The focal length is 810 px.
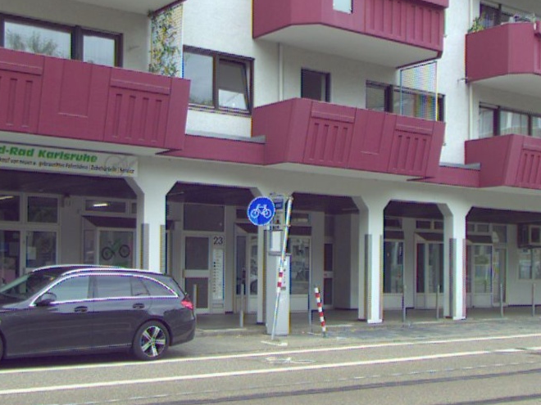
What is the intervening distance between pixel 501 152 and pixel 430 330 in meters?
5.85

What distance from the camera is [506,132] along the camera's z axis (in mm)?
21724

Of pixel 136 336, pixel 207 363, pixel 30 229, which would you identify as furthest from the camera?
pixel 30 229

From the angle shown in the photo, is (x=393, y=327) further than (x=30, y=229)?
No

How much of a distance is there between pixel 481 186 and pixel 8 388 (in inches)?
674

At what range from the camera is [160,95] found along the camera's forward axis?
1491cm

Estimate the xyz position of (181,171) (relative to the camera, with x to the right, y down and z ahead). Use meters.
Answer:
(-1.89, -0.62, 16.81)

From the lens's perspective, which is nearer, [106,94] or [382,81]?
[106,94]

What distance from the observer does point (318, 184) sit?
19.3 meters

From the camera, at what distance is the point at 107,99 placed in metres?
14.2

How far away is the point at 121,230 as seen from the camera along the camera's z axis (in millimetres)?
19916

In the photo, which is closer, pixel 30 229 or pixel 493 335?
pixel 493 335

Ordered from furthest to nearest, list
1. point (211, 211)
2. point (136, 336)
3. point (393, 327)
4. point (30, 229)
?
point (211, 211), point (30, 229), point (393, 327), point (136, 336)

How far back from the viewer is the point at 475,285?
29012mm

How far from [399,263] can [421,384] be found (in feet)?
56.8

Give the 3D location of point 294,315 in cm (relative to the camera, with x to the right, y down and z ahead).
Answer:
(54, 258, 1922)

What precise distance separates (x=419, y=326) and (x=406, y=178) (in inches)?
166

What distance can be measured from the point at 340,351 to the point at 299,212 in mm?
11471

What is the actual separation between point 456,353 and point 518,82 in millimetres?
12545

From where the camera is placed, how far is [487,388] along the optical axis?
9.80m

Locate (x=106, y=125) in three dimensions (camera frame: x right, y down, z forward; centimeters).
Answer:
(-296, -133, 1428)

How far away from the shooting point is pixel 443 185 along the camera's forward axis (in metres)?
22.3

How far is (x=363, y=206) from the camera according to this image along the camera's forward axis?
2033 cm
